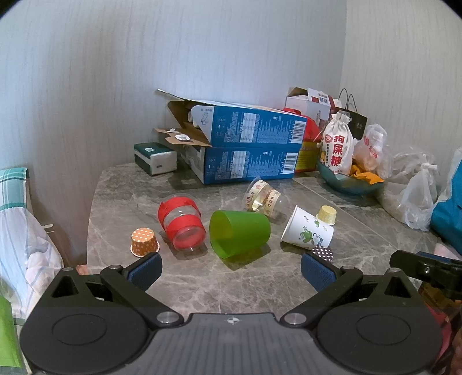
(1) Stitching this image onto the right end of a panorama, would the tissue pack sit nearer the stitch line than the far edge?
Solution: Yes.
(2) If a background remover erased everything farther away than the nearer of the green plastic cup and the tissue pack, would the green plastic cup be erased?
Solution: No.
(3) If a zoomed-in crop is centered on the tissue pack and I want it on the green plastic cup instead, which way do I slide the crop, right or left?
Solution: Right.
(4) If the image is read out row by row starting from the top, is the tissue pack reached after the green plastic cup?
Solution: No.
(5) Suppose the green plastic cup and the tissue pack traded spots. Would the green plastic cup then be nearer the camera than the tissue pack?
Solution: No.
